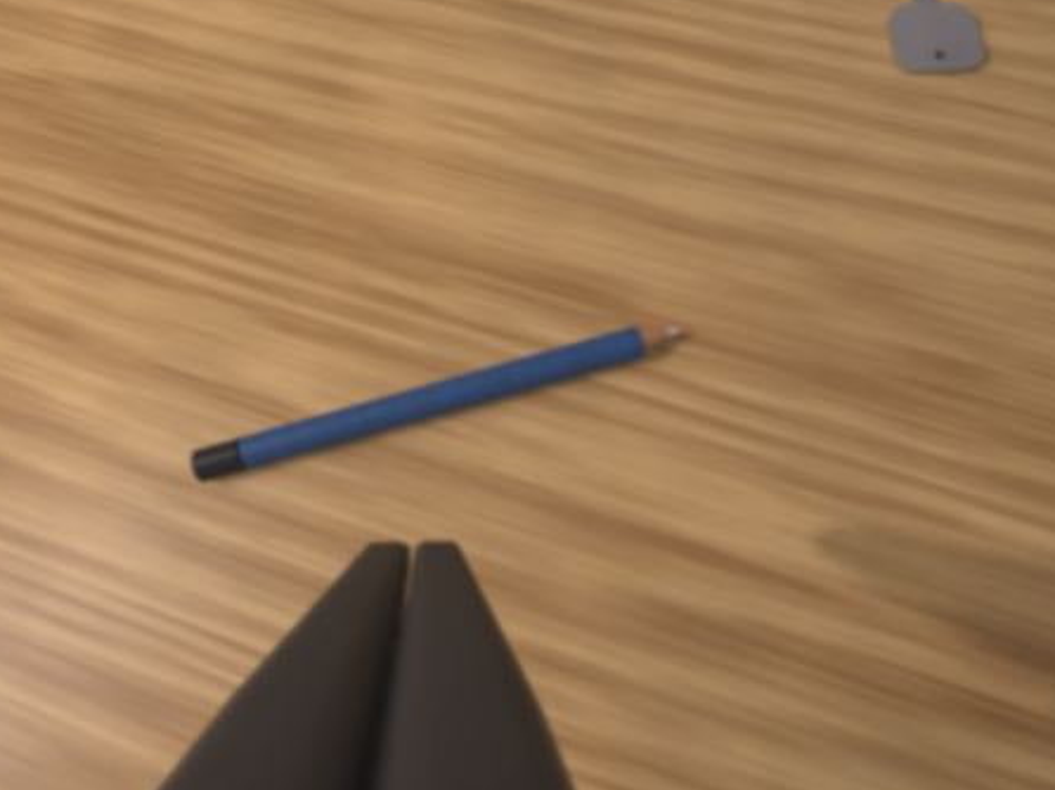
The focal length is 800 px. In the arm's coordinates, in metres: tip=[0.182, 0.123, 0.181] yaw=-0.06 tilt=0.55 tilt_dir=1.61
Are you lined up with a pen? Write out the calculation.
Pen: at (424, 403)
Spot straight below the gripper: (457, 594)
Error right in the picture ~ -0.008 m
Error up in the picture ~ 0.052 m
Picture right, in the arm's axes = (cos(yaw), sin(yaw)) = (cos(-0.06), sin(-0.06)) = (0.998, -0.060)
Picture up, in the arm's axes = (-sin(yaw), cos(yaw)) = (0.060, 0.998)
Move = error right * picture right + error up * picture up = -0.008 * (0.998, -0.060) + 0.052 * (0.060, 0.998) = (-0.005, 0.052) m
Target = tip + move = (0.182, 0.123) + (-0.005, 0.052) = (0.177, 0.175) m
Length of the move = sqrt((-0.005)**2 + 0.052**2) = 0.052 m
Lined up (within 0.02 m)? 0.052 >= 0.02, so no
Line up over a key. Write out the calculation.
Key: at (933, 34)
Spot straight below the gripper: (457, 594)
Error right in the picture ~ 0.164 m
Error up in the picture ~ 0.178 m
Picture right, in the arm's axes = (cos(yaw), sin(yaw)) = (cos(-0.06), sin(-0.06)) = (0.998, -0.060)
Picture up, in the arm's axes = (-sin(yaw), cos(yaw)) = (0.060, 0.998)
Move = error right * picture right + error up * picture up = 0.164 * (0.998, -0.060) + 0.178 * (0.060, 0.998) = (0.174, 0.168) m
Target = tip + move = (0.182, 0.123) + (0.174, 0.168) = (0.356, 0.291) m
Length of the move = sqrt(0.174**2 + 0.168**2) = 0.242 m
Lined up already (within 0.02 m)? 0.242 >= 0.02, so no
